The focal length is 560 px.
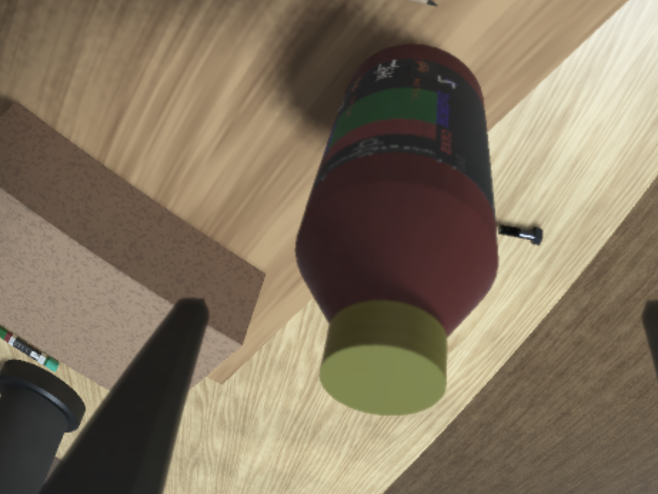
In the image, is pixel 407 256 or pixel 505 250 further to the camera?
pixel 505 250

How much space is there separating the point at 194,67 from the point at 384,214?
136 millimetres

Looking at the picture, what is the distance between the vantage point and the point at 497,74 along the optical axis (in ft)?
0.677

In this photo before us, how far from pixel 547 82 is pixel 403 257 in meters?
0.121

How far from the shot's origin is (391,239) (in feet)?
0.440

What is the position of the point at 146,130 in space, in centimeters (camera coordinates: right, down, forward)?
(-8.8, -5.4, 25.5)

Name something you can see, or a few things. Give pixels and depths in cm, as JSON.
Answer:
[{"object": "bottle", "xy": [400, 229], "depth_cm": 13.5}, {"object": "bolt", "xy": [523, 233], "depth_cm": 25.1}, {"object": "pencil", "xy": [9, 337], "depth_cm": 41.1}, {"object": "box", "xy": [83, 254], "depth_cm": 24.6}]

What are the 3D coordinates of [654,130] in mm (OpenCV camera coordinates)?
(138, -50, 207)

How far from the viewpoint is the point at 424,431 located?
400 mm

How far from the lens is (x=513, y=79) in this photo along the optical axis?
206 mm

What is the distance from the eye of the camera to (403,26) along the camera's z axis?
200 mm

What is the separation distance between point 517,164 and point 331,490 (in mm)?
392

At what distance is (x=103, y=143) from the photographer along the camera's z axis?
10.44 inches

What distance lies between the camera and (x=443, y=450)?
7.245 ft

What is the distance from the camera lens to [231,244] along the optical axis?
29.7cm

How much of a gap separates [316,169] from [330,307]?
12.4 centimetres
